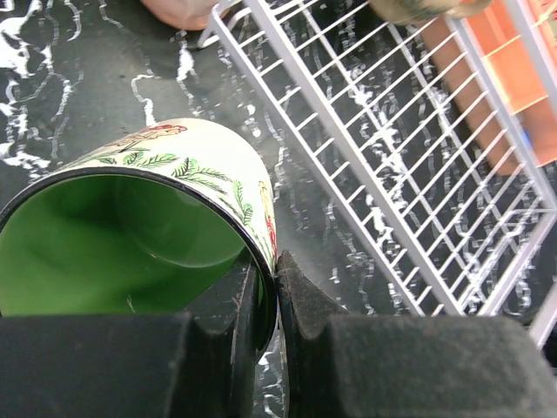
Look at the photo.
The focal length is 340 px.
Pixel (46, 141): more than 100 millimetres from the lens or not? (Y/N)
Y.
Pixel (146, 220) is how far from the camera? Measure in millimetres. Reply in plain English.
176 millimetres.
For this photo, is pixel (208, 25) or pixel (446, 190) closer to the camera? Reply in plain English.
Pixel (208, 25) is nearer.
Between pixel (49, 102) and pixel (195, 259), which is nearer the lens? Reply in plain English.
The nearer one is pixel (195, 259).
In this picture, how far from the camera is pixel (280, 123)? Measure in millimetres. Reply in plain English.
Around 274 millimetres.
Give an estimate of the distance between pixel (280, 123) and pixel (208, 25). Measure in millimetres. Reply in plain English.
I get 94 millimetres.
